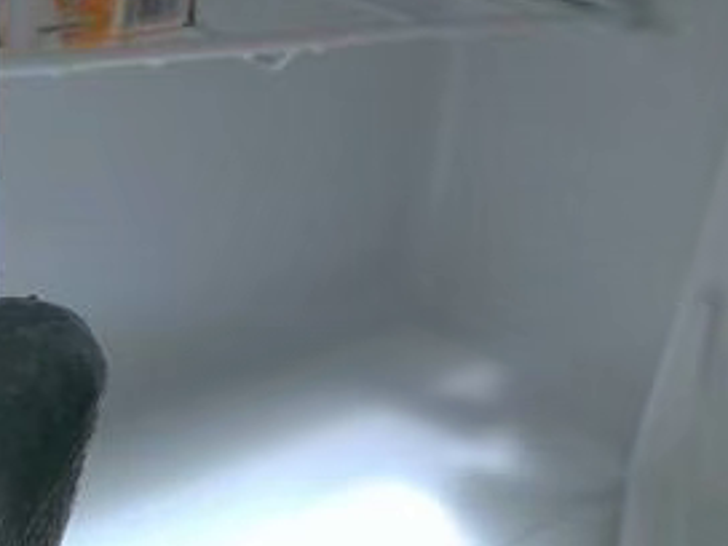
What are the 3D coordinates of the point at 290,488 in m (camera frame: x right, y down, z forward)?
(-0.030, 0.087, 0.440)

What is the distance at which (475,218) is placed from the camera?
1.790 ft

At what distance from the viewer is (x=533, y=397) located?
524 millimetres

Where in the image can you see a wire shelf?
(319,9)

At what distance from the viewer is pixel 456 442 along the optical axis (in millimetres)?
484

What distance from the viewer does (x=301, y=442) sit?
1.528 feet

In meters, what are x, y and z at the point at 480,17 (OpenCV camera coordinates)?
(0.046, -0.102, 0.428)

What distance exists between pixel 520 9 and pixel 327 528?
0.753 feet

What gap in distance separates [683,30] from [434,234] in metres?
0.171

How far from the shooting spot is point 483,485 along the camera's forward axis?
0.462 meters

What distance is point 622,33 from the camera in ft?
1.536

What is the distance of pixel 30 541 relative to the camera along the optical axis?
0.081 meters

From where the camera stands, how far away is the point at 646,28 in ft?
1.507
